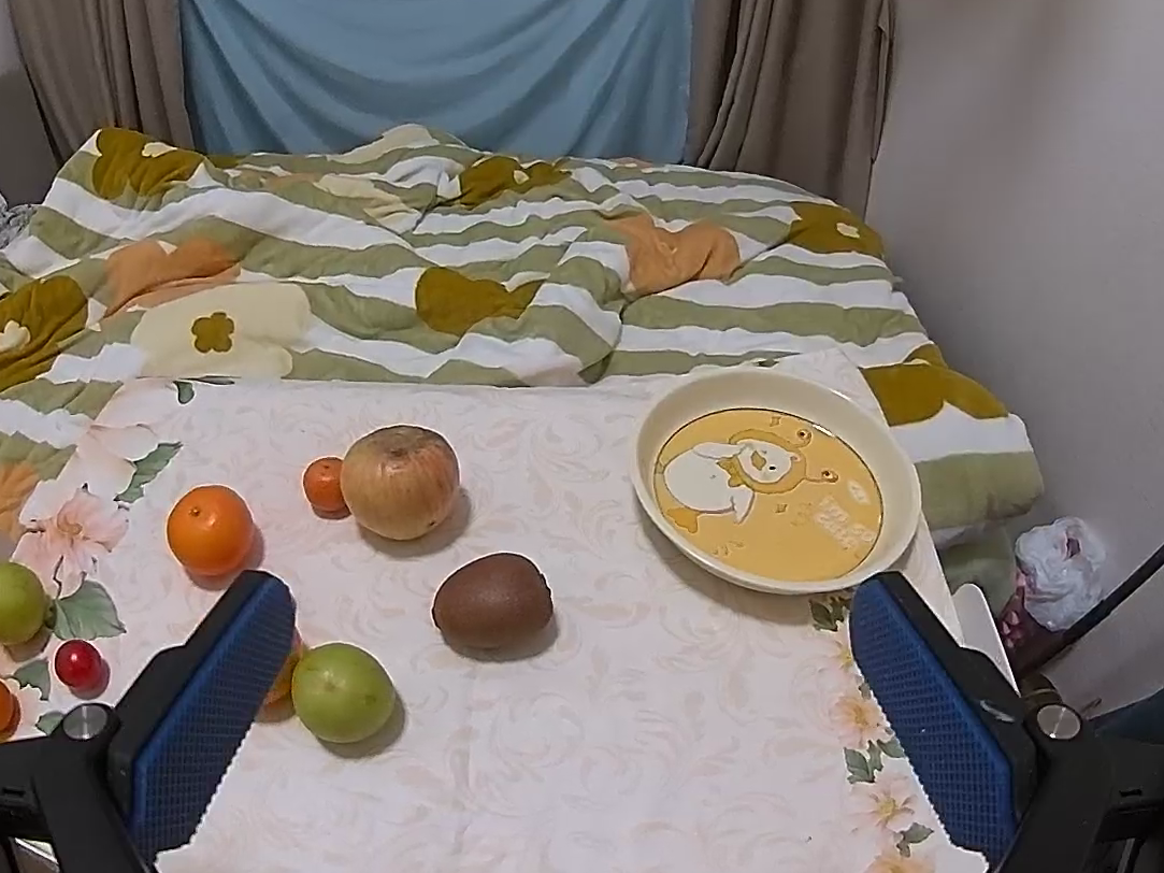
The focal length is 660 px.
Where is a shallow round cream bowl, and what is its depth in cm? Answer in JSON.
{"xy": [681, 428], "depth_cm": 47.7}
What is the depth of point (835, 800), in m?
0.274
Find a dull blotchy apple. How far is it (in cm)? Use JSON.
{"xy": [399, 482], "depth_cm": 36.5}
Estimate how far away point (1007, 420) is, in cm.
62.8
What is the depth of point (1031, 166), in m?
0.810
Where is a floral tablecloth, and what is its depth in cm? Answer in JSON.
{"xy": [569, 788], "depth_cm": 28.4}
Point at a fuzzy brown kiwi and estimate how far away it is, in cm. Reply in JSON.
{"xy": [490, 602], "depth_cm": 33.0}
